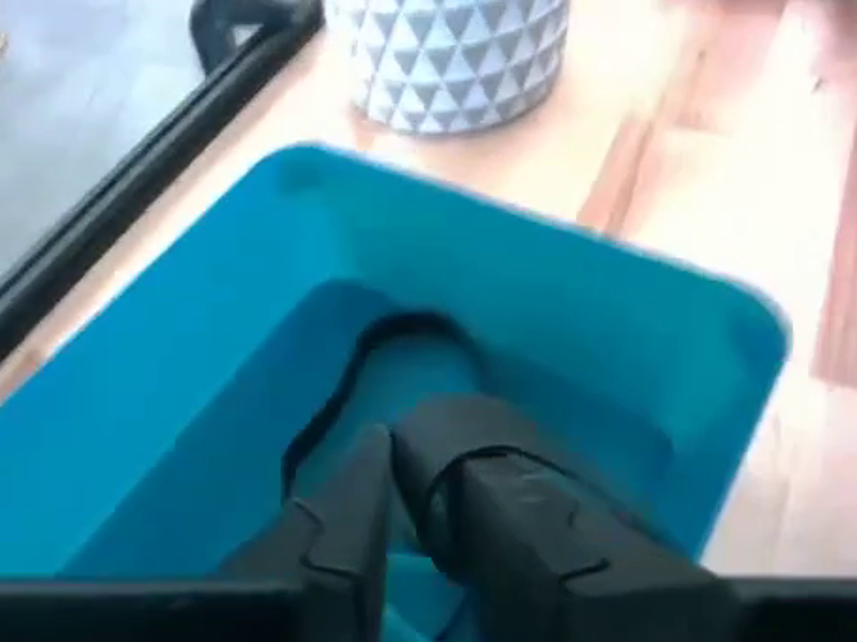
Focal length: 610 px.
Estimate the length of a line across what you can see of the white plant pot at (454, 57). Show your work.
Real size ≈ 10.8 cm
Opposite edges: (353, 66), (558, 66)
Size in pixels = 558 - 353 = 205 px
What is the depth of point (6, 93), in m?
2.25
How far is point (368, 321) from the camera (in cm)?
26.4
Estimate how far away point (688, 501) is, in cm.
16.7
